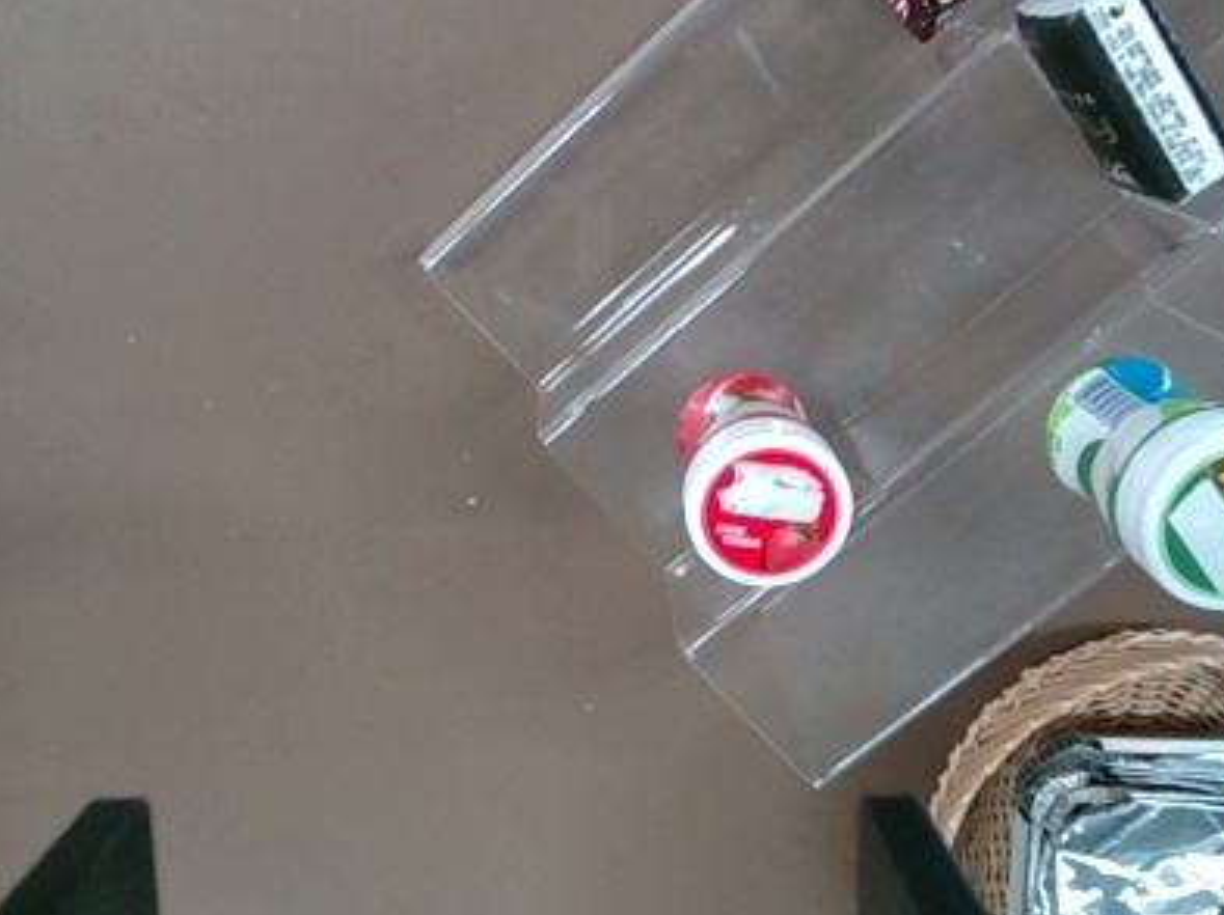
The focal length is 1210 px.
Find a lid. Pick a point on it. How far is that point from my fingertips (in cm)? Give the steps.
Where the fingertips would meet: pixel (512, 806), depth ≈ 15.5 cm
Lid: pixel (770, 499), depth ≈ 39.2 cm
Forward = object depth - fingertip depth = 39.2 - 15.5 = 23.7 cm
Right of the fingertips ≈ 6.9 cm
Down from the fingertips ≈ -1.9 cm
Total distance = √(forward² + right² + down²) = √(23.7² + 6.9² + (-1.9)²) = 24.8 cm
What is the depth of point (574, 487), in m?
0.574
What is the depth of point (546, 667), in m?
0.600
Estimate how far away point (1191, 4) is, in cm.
47.8
